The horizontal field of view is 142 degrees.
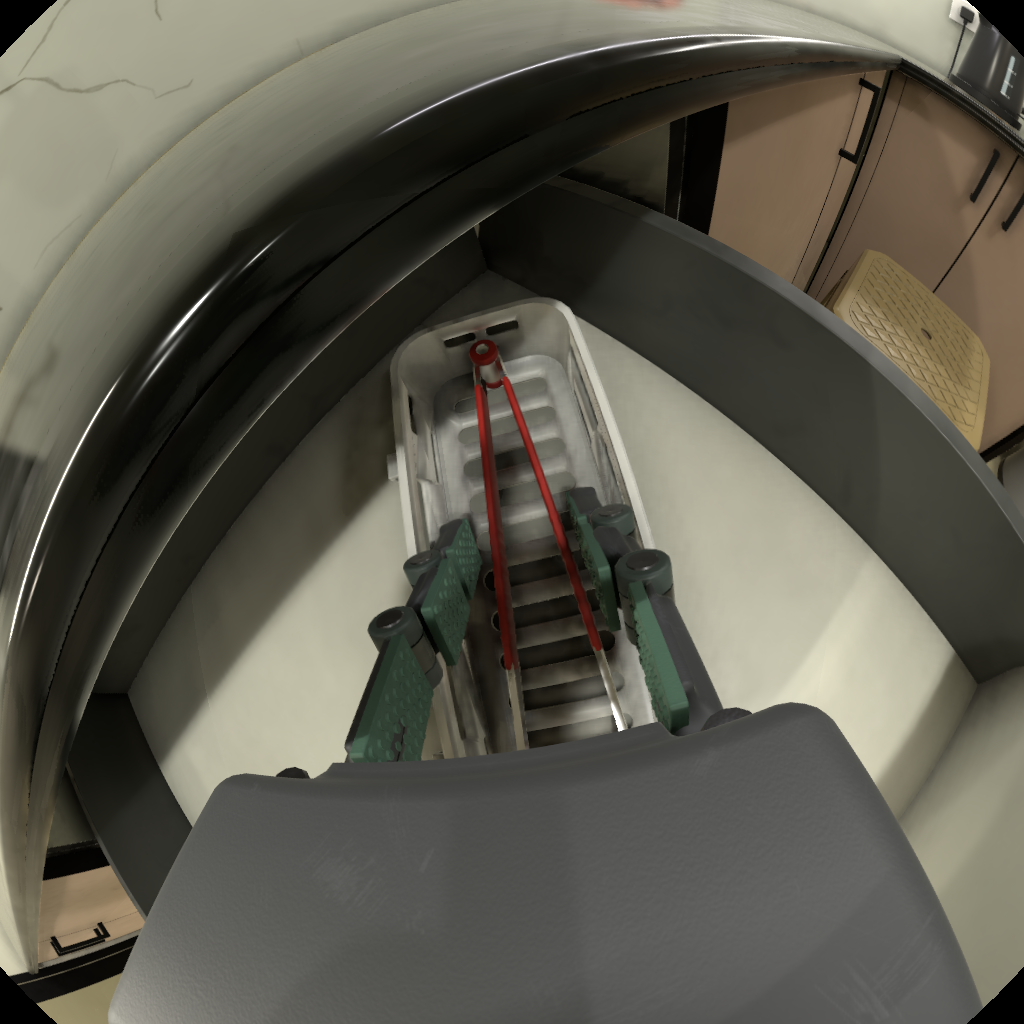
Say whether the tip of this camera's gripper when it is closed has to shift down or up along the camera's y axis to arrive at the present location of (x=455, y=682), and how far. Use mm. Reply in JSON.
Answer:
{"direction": "down", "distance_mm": 61}

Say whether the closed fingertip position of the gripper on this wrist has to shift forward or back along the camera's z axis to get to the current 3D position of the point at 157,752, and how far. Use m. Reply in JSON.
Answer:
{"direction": "forward", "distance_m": 0.050}

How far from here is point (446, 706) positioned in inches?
6.16

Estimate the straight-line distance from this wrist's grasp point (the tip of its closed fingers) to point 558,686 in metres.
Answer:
0.08

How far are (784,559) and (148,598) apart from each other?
1.386 feet

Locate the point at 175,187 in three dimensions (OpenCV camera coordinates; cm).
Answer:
(-12.1, -11.7, 7.9)

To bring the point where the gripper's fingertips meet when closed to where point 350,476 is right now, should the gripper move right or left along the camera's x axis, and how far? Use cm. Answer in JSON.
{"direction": "left", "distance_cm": 10.6}

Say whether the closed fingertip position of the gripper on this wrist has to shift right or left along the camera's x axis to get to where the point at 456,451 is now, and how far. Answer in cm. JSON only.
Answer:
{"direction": "left", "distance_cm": 3.6}

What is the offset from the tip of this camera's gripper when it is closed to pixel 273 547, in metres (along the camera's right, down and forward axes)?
(-0.164, 0.009, 0.075)

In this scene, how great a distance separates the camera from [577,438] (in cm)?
21.9

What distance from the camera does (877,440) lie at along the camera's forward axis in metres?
0.14

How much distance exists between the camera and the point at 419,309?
262 millimetres

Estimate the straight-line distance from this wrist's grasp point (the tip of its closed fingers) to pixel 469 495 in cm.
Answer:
6.3

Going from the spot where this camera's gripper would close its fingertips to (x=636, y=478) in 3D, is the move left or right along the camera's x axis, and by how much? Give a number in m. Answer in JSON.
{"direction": "right", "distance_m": 0.062}

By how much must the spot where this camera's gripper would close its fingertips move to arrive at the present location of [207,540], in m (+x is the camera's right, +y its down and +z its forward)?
(-0.227, 0.006, 0.075)

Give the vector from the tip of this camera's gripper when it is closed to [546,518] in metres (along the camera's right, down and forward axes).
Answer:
(0.014, -0.012, 0.046)

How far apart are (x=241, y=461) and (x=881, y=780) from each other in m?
0.45

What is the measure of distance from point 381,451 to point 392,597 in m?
0.09

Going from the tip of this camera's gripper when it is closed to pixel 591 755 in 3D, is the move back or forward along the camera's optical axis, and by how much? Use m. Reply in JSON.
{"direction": "back", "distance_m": 0.124}

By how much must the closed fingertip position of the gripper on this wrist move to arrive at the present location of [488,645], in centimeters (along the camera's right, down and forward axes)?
(-1.6, 5.1, 2.8)
